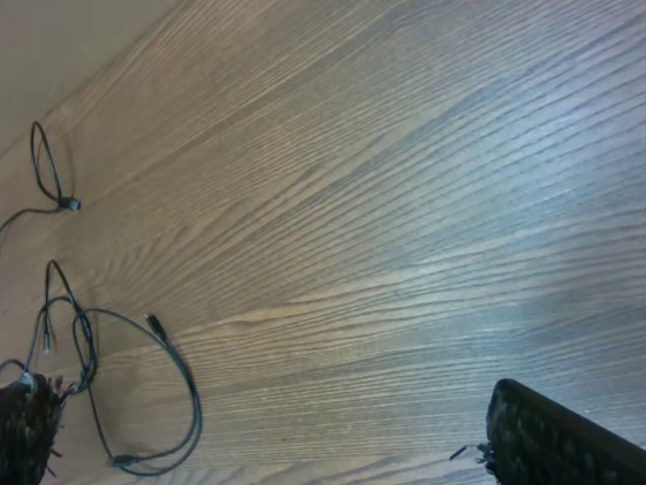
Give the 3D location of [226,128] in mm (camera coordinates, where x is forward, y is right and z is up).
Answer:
(481, -108, 127)

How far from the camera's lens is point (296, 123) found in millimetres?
442

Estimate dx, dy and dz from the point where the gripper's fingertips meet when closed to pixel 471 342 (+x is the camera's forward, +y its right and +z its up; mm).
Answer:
(282, 132, -49)

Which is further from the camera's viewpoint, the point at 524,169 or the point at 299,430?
the point at 299,430

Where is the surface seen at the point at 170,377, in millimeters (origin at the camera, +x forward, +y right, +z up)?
(528, -191, -169)

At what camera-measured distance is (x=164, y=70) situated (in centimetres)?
51.9

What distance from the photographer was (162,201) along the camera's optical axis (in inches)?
20.71

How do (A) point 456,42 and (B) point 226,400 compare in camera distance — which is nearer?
(A) point 456,42

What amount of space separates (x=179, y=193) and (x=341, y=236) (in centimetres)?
21.6

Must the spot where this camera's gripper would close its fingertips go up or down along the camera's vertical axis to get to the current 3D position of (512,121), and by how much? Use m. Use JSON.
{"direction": "up", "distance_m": 0.130}

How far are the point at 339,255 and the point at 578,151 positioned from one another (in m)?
0.208

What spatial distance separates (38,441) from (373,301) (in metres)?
0.349

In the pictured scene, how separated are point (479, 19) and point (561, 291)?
0.741 ft

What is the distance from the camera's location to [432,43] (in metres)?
0.383

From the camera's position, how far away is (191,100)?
50.1 cm

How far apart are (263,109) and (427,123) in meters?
0.173

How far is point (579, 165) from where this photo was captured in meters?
0.341

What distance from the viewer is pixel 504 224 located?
0.364 m

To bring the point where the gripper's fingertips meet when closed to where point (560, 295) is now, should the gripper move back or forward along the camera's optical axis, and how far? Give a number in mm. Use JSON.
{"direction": "forward", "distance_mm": 255}

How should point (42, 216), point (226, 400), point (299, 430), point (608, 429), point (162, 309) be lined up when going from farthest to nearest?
point (42, 216), point (162, 309), point (226, 400), point (299, 430), point (608, 429)

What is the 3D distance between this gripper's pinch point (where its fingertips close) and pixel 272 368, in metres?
0.383

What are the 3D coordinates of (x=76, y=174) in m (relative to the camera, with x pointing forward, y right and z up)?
(0.600, -0.359, 0.099)

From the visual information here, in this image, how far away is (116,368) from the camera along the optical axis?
1.877 ft

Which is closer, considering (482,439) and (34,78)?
(482,439)

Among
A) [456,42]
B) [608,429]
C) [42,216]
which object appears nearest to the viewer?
[608,429]

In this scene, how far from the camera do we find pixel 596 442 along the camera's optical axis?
70 mm

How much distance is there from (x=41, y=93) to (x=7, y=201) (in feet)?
0.716
